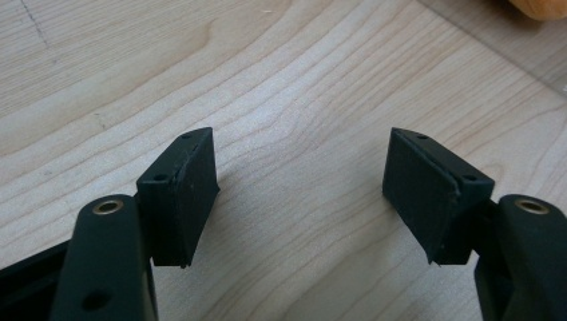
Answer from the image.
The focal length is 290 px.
what is distance of point (361, 109) to the camera
Use cm. Just the number.
12.0

Who's farther from the camera here, point (316, 289) or point (280, 78)?
point (280, 78)

I need the actual distance from point (316, 289) to point (254, 78), not the on-screen one. Use cm. Just the number.
8.7

Along the viewing direction, how far away is point (420, 64)? Use cm. Just the number.
13.1

Would you say point (139, 125) or point (309, 31) is farther from the camera?
point (309, 31)

Need depth of point (254, 78) from the camera. Use cm. Just the number.
12.6

What is the direct line distance between point (280, 78) and point (361, 109)? Use cm. Just the number.
3.7

Checking: how far is point (139, 125) from point (309, 31)? Use cm. Just the number.
8.8

